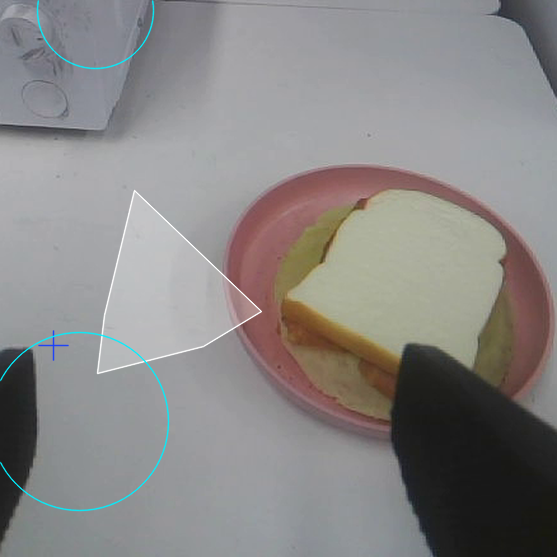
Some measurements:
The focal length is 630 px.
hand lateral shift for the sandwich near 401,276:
right 11.7 cm
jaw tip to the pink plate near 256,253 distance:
32.8 cm
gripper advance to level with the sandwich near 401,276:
24.4 cm
